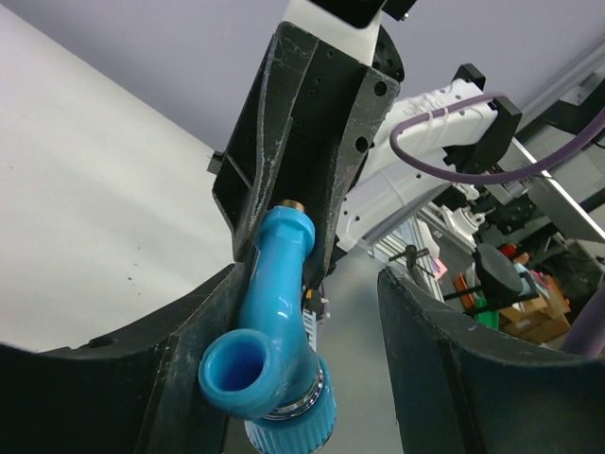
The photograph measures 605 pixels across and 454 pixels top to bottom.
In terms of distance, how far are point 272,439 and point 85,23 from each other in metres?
0.816

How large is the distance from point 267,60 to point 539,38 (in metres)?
0.711

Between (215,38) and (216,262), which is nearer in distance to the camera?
(216,262)

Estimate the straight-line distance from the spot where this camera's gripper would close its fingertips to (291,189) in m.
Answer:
0.087

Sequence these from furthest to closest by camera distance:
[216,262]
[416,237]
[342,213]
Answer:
[416,237] → [216,262] → [342,213]

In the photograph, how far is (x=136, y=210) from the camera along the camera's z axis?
533 mm

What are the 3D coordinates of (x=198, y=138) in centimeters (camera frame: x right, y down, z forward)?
(-23.8, -19.5, 80.9)

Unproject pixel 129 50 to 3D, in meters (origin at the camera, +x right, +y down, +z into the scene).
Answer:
(-0.343, -0.340, 0.703)

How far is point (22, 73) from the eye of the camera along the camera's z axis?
1.800ft

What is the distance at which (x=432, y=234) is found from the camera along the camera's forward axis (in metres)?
1.498

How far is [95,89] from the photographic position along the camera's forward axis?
2.087ft

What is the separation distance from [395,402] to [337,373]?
20.49 inches

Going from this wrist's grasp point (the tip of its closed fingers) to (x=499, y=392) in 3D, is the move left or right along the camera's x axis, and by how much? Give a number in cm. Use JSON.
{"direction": "right", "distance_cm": 2.6}

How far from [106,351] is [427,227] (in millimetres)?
1462

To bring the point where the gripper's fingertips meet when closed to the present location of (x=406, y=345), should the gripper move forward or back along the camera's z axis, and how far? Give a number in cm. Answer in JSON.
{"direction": "back", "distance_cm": 5.0}

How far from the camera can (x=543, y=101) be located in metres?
0.736

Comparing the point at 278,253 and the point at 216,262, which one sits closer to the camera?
the point at 278,253

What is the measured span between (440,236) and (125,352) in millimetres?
1565

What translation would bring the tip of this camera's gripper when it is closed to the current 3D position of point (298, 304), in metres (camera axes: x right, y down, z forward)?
(-0.004, 0.007, -0.024)

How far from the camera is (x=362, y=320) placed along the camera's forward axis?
2.420ft

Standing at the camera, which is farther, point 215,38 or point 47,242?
point 215,38

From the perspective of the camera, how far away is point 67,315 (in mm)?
384

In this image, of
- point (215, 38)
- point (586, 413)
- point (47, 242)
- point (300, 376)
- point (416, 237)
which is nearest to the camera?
point (586, 413)

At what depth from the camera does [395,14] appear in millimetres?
204

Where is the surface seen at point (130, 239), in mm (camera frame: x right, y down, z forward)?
(-238, 16, 496)

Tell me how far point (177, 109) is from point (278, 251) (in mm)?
727

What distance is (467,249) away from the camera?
1.559 meters
